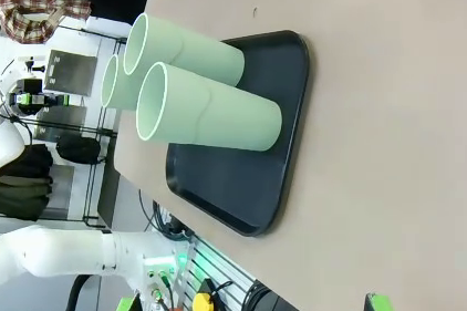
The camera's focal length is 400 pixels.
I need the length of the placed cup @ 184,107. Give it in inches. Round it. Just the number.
7
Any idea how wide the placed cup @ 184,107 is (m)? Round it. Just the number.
0.07
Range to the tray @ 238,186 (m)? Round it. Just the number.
0.55
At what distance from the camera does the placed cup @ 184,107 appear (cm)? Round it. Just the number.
40
